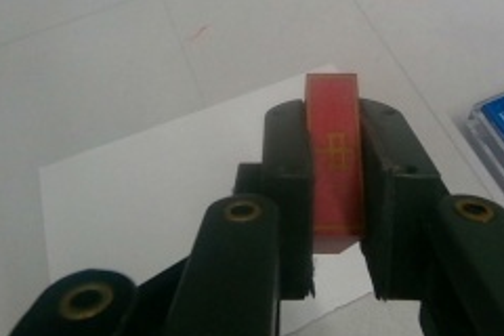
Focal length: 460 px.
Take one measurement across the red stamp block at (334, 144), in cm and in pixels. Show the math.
True size ≈ 3.9 cm
Edge pixels: (331, 73), (339, 251)
Apparent size = sqrt((339 - 331)^2 + (251 - 73)^2) = 178 px
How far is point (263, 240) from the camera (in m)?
0.065
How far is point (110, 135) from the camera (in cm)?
20.9
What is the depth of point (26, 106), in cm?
22.0
